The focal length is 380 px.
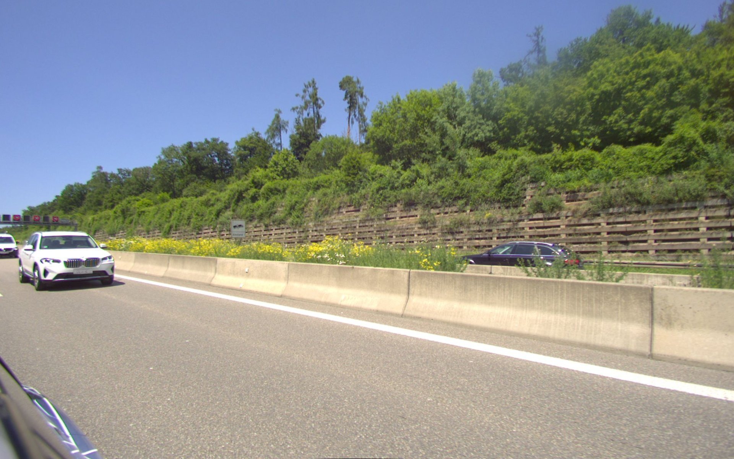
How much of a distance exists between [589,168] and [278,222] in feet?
110

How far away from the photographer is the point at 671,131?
1075 inches

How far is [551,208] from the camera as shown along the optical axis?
26.8 metres

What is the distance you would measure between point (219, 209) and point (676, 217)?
54035 mm

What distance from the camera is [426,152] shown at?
4024 cm

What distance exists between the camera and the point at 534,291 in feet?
17.7

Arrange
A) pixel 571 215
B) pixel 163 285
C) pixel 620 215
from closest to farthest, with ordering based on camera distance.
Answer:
pixel 163 285, pixel 620 215, pixel 571 215

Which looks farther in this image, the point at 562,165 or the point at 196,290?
the point at 562,165

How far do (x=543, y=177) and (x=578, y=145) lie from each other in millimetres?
7408

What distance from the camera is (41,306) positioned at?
8.20m

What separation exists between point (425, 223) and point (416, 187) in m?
3.76

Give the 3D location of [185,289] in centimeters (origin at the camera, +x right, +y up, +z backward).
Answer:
(-495, -168, -1073)

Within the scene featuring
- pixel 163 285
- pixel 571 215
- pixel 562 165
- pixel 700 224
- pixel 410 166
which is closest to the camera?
pixel 163 285

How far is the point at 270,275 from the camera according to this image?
31.4 feet

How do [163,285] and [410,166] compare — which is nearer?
[163,285]

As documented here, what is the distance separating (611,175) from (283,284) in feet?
81.4

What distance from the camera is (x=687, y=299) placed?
434cm

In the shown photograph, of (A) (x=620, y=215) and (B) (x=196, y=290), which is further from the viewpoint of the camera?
(A) (x=620, y=215)

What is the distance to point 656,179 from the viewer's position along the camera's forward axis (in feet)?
76.6

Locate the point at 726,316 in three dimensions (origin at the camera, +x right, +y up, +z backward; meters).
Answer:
(3.91, -0.92, -4.09)

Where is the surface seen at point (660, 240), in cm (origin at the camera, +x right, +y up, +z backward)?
(1762, -70, -2251)

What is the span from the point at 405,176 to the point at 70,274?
28.6 m

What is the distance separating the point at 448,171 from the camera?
32901 millimetres
